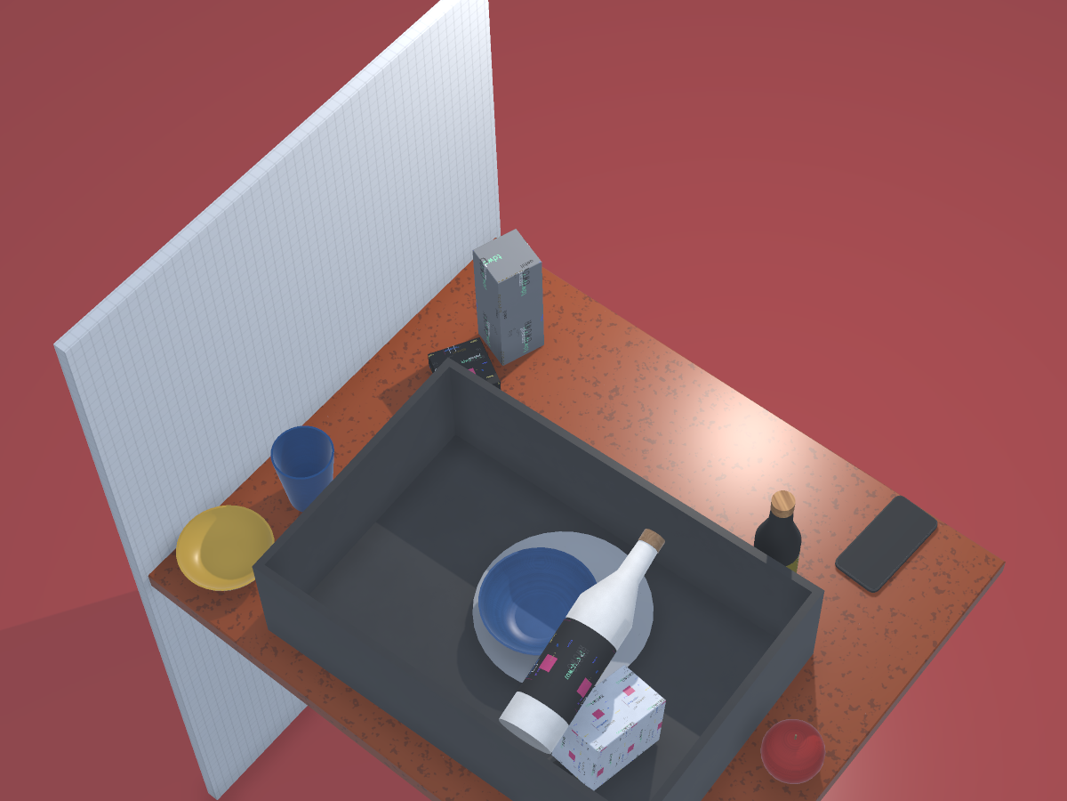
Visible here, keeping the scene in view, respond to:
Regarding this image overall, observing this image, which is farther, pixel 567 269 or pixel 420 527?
pixel 567 269

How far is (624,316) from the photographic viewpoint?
4.132 m

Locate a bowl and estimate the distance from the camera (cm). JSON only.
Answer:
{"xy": [531, 596], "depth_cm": 296.9}

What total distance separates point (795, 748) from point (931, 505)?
1.206 meters

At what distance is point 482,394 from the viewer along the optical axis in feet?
9.782

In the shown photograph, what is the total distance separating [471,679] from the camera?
2.912 metres

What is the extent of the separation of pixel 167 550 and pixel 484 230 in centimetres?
67.1

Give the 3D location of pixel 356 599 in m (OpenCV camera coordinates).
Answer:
(-0.237, 0.266, 2.981)

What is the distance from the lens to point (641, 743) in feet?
9.239

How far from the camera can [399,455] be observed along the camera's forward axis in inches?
118.06

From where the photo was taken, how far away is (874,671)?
114.54 inches

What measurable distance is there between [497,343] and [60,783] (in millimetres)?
1114

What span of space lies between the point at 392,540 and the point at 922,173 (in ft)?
5.601

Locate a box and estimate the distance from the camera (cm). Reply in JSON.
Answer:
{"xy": [611, 728], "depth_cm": 275.5}

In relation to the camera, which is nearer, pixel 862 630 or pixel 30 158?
pixel 862 630

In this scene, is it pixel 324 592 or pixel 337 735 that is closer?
pixel 324 592

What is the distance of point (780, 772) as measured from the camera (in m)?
2.780

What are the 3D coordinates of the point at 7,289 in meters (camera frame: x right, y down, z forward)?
(-0.990, -0.208, 4.196)

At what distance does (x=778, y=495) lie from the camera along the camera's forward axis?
279.2 centimetres
